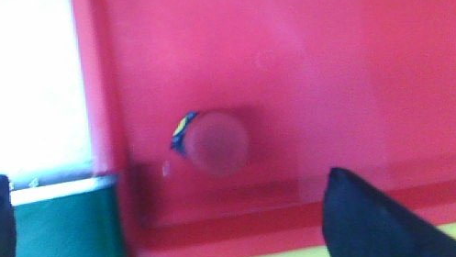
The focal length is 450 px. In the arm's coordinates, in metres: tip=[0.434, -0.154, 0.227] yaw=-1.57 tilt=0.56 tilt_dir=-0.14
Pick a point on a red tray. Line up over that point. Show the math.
Red tray: at (304, 17)
Going straight down, the gripper lands at: (153, 185)
Offset right in the picture ≈ 0.117 m
Offset up in the picture ≈ 0.123 m
Picture right, in the arm's axes = (cos(yaw), sin(yaw)) = (cos(-1.57), sin(-1.57)) = (0.001, -1.000)
Picture up, in the arm's axes = (-sin(yaw), cos(yaw)) = (1.000, 0.001)
Move = offset right * picture right + offset up * picture up = 0.117 * (0.001, -1.000) + 0.123 * (1.000, 0.001) = (0.123, -0.117) m
New position = tip + move = (0.434, -0.154) + (0.123, -0.117) = (0.557, -0.271) m
Distance to move = sqrt(0.123^2 + (-0.117)^2) = 0.170 m
Lined up before the move (within 0.02 m)? 0.170 >= 0.02, so no
